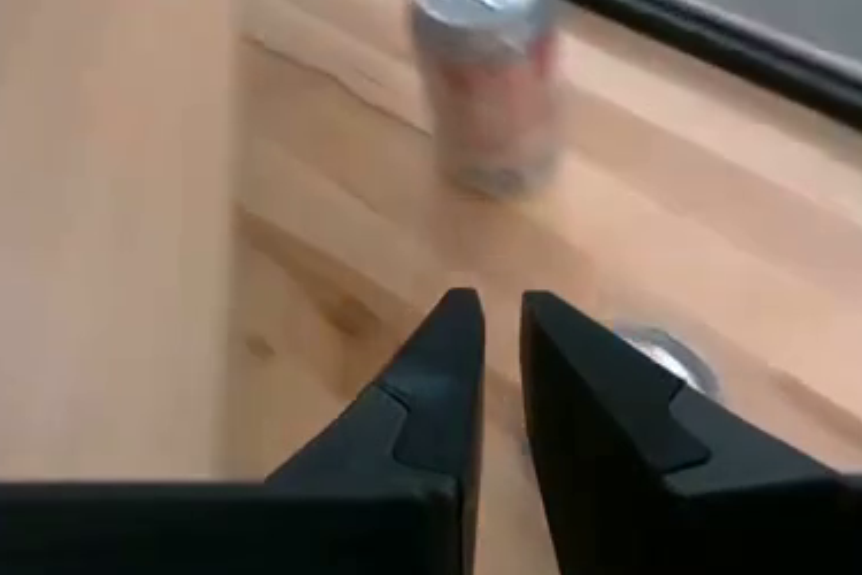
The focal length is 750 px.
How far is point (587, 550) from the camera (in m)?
0.075
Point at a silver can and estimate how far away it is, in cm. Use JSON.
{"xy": [490, 35], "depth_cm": 29.4}
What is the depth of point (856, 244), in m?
0.340
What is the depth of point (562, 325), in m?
0.091
